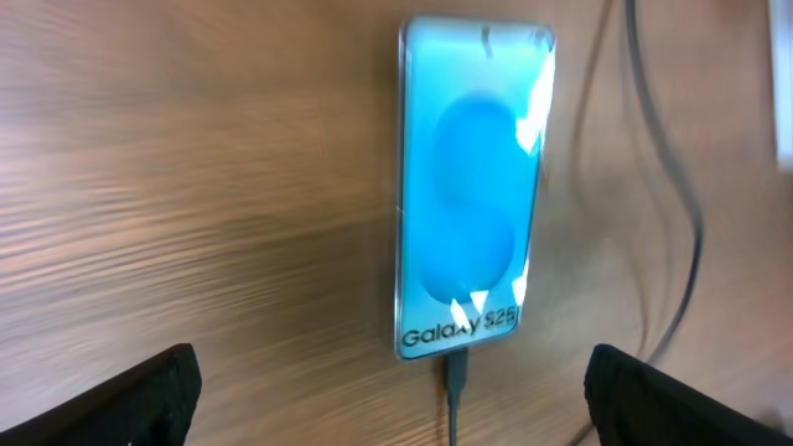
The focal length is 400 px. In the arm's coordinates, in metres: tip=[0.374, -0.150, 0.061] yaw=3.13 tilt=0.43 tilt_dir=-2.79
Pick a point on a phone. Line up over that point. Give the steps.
Phone: pixel (477, 67)
Going straight down, the gripper lands at: (320, 256)
Offset right in the picture ~ 0.063 m
Offset up in the picture ~ 0.073 m
Picture right, in the arm's axes = (cos(yaw), sin(yaw)) = (cos(3.13), sin(3.13)) = (-1.000, 0.012)
Picture up, in the arm's axes = (-sin(yaw), cos(yaw)) = (-0.012, -1.000)
Move = offset right * picture right + offset up * picture up = 0.063 * (-1.000, 0.012) + 0.073 * (-0.012, -1.000) = (-0.064, -0.072) m
Goal = tip + move = (0.374, -0.150) + (-0.064, -0.072) = (0.310, -0.222) m
Distance to move = sqrt((-0.064)**2 + (-0.072)**2) = 0.096 m
Lined up before the move (within 0.02 m)? 0.096 >= 0.02, so no
